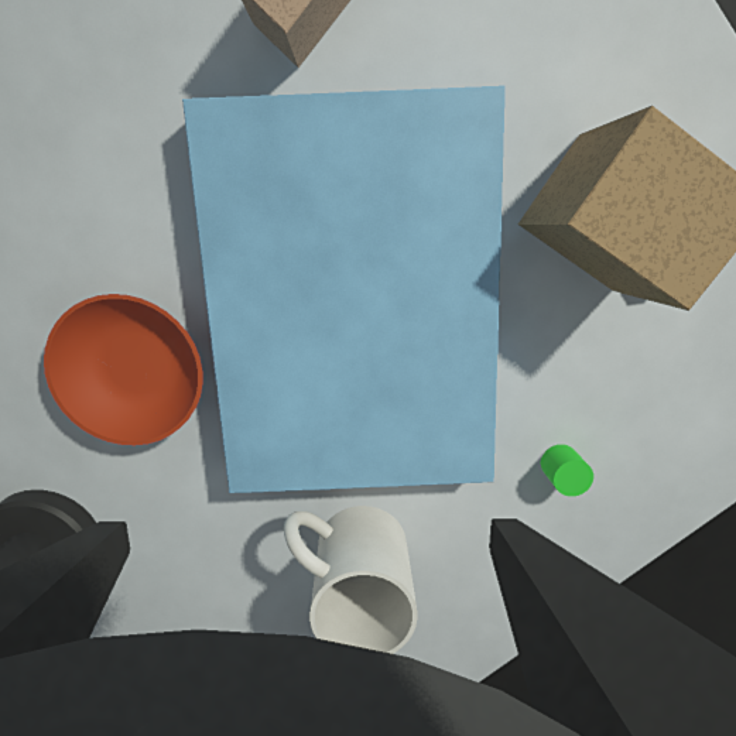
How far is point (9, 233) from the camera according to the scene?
35.8cm

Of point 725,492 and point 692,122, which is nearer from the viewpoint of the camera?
point 692,122

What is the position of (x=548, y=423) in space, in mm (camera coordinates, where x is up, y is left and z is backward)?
(-41, -133, -400)

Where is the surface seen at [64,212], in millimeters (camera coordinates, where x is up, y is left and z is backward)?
(102, 199, -355)

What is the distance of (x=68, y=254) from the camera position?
1.188 feet

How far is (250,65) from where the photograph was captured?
336 mm

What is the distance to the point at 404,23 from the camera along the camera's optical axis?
33.2 cm

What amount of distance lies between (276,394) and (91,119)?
0.682 ft

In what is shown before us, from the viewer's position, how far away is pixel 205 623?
17.29 inches

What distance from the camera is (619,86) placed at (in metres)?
0.343

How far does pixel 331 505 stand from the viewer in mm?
414

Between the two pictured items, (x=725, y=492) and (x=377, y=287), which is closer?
(x=377, y=287)

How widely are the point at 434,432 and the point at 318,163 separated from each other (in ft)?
0.606

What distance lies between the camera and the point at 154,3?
0.326 metres

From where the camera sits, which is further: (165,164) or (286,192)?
(165,164)

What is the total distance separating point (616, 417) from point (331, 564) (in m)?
0.232

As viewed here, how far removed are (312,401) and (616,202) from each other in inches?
8.22

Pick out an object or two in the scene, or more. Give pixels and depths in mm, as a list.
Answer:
- box [352,283]: 337 mm
- mug [358,598]: 409 mm
- cap [567,471]: 378 mm
- bowl [123,369]: 379 mm
